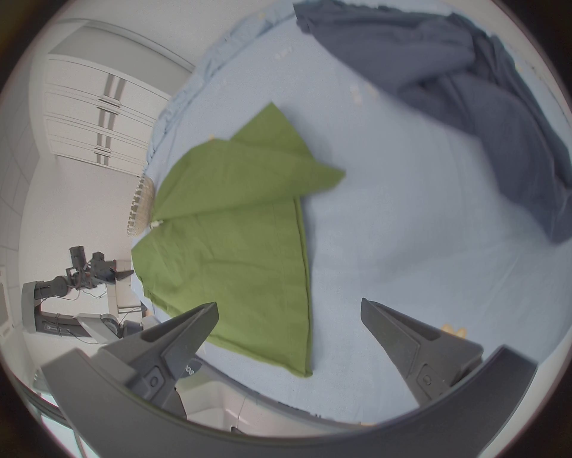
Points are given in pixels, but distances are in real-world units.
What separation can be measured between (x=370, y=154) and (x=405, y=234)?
72 mm

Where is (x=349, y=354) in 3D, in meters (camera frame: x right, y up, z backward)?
(0.054, -0.105, -0.103)

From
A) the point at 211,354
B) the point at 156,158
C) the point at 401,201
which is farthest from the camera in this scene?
the point at 156,158

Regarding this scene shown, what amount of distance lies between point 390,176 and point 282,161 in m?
0.10

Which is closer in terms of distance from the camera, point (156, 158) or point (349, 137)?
point (349, 137)

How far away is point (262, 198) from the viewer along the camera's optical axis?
0.497 feet

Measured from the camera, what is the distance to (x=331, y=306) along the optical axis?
0.388 ft

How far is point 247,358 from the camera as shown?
0.16 metres

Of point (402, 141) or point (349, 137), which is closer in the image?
point (402, 141)

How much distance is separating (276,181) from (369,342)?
0.16 m

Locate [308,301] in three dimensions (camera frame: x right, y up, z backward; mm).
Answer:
(20, -63, -128)

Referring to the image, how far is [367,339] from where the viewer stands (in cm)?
9.8

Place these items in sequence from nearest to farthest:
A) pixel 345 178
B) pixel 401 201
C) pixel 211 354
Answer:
pixel 401 201 < pixel 345 178 < pixel 211 354

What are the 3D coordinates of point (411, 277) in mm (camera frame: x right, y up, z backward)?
(91, -34, -89)

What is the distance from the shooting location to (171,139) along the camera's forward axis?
0.53 meters

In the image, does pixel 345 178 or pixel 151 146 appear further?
pixel 151 146

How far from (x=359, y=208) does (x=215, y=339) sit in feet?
0.83

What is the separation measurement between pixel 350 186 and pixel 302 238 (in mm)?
60

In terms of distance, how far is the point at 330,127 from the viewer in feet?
0.45

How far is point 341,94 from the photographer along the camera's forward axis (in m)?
0.13

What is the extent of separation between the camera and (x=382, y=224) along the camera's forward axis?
0.347 feet

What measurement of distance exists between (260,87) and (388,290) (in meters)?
0.35

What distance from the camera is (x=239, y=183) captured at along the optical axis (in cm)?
15.9
